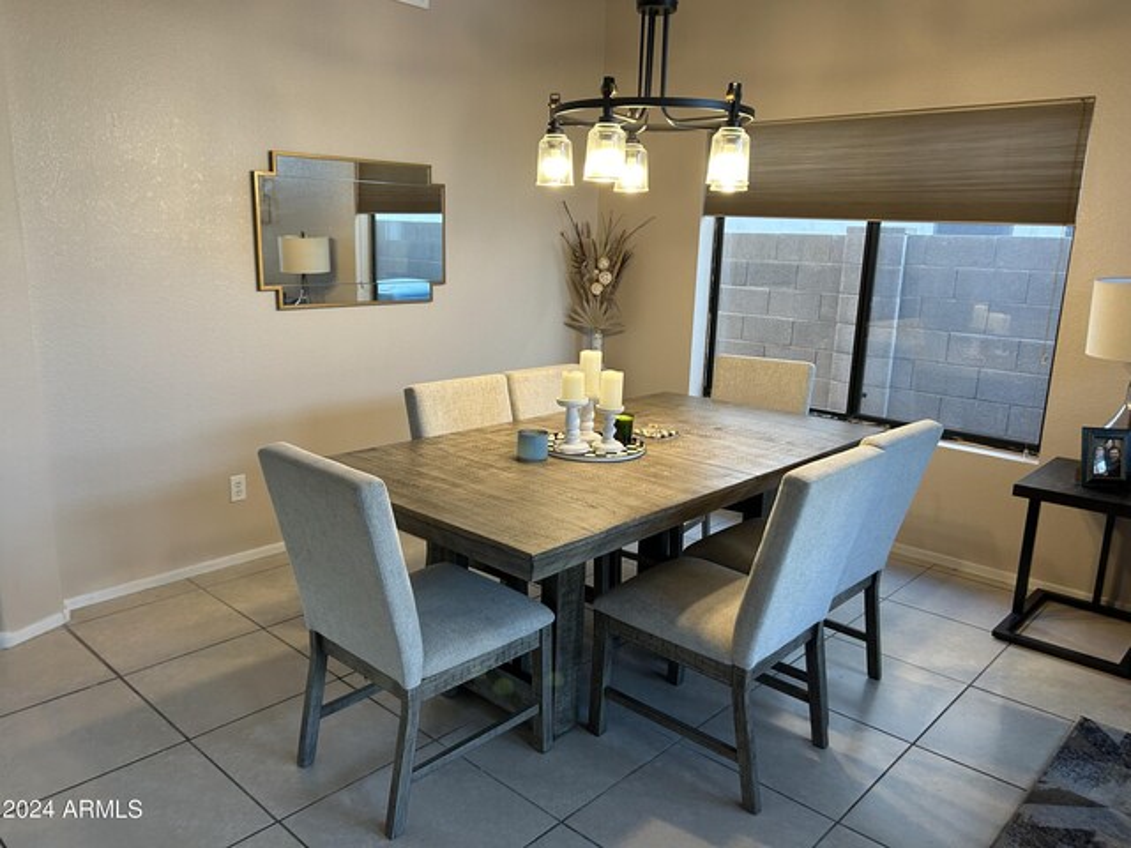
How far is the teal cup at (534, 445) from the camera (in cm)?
272.3
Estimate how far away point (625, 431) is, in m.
2.97
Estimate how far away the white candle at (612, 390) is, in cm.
284.6
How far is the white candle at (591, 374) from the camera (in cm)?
305.9
